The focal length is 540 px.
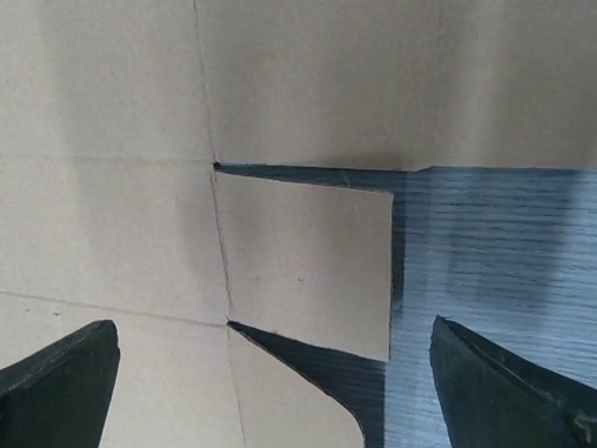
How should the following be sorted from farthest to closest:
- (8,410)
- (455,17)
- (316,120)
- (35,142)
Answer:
(35,142) → (316,120) → (455,17) → (8,410)

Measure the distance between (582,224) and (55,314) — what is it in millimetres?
195

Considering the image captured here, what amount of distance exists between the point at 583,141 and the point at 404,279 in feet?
0.196

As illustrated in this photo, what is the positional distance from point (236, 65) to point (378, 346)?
0.095 metres

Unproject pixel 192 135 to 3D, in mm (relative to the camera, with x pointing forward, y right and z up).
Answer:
(166, -32, 27)

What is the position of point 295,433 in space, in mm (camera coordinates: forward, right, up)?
(202, -1, -80)

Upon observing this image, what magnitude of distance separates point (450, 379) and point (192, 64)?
110 mm

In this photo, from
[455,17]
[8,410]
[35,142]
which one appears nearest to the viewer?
[8,410]

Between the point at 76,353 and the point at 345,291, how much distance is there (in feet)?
0.267

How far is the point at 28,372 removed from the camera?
3.97 inches

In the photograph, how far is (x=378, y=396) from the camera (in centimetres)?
18.4

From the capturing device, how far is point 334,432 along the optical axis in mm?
194

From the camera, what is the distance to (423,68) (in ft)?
0.451

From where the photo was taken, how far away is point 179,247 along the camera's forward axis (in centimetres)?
18.4

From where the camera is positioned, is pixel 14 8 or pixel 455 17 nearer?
pixel 455 17

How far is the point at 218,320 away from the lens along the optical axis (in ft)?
0.631

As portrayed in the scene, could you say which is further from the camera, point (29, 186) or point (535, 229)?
point (29, 186)

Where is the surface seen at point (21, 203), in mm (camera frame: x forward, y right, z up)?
(200, -105, 8)

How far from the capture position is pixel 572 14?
0.124 meters

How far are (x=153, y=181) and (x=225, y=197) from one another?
0.085ft

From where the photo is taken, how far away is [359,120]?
0.148 m

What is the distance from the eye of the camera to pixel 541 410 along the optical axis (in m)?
0.086
